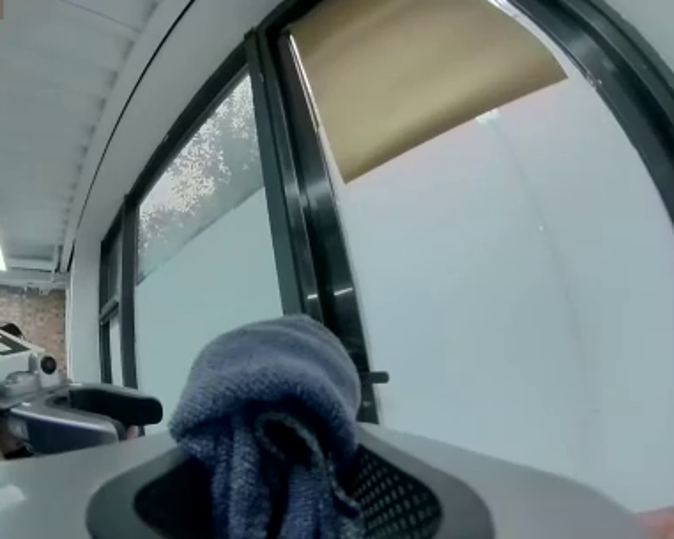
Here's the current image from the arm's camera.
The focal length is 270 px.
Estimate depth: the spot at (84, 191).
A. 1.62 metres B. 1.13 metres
A.
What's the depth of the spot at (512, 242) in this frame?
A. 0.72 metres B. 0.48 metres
B.
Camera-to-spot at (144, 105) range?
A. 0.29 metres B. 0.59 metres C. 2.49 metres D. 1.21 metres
D.
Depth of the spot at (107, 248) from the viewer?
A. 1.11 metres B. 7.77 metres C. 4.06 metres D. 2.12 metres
D.
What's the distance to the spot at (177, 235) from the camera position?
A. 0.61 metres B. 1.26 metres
B.
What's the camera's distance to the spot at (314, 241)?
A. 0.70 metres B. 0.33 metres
A.
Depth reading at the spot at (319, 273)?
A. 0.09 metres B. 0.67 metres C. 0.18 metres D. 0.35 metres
B.
